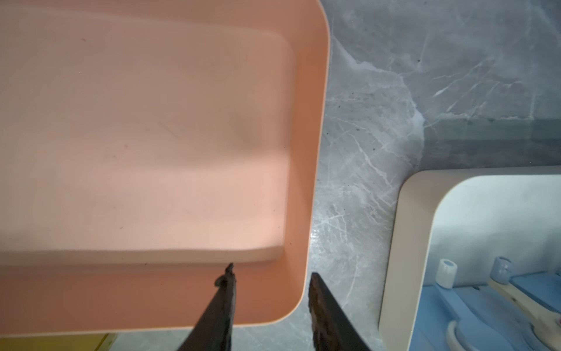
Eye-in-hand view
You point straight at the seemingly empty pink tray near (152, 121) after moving eight centimetres to the left and six centimetres up.
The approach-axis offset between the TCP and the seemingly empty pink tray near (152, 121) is seven centimetres.
